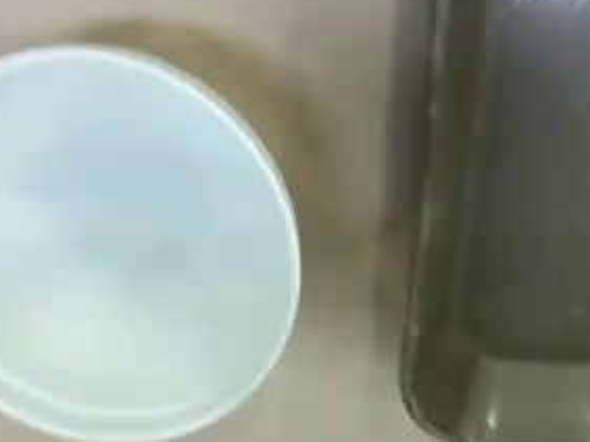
Q: Tell me how far into the scene point (144, 357) sits, measured from the camera. Reply in plain English.
A: Point (144, 357) sits about 232 mm away.
Q: Along the viewing direction, how far away is point (34, 17)? Reply in plain English.
A: Around 211 mm.
Q: I'm checking: point (111, 424) further than 100 mm from the camera?
A: Yep.
Q: depth of point (320, 42)
Reply in plain English.
A: Close to 211 mm.
Q: From the camera, how far is point (84, 19)? Reply in plain English.
A: Point (84, 19) sits about 211 mm away.
Q: Estimate depth: point (511, 157). Reply in plain English.
A: It's 218 mm away.
Q: Please give distance of point (144, 357) from point (478, 332). Reply in plain English.
A: Roughly 108 mm in a straight line.
Q: please estimate depth for point (478, 332)
Reply in plain English.
A: Its depth is about 240 mm.
